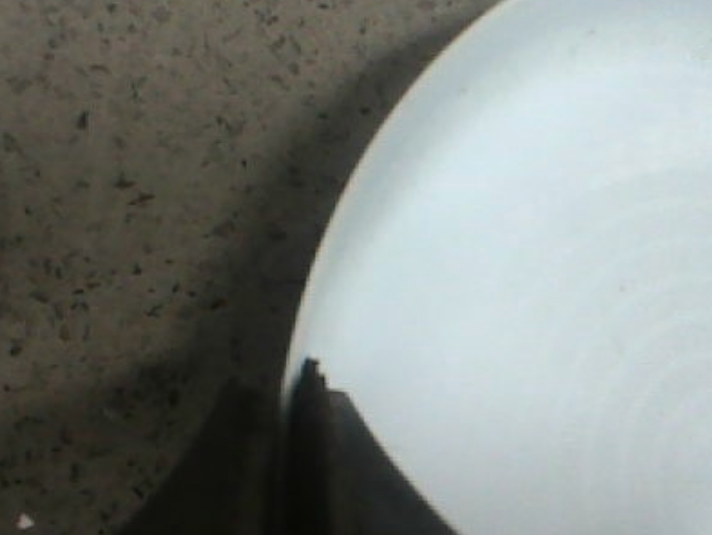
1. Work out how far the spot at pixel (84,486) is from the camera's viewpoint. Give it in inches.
About 5.6 in.
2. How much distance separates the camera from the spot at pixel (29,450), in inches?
The depth is 5.5 in.
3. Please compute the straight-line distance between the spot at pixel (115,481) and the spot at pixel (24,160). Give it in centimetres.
They're about 5.7 cm apart.
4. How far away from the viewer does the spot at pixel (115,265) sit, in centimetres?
Around 15.2 cm.
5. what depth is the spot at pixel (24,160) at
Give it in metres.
Its depth is about 0.151 m.
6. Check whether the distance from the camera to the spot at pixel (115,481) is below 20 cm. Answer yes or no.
Yes
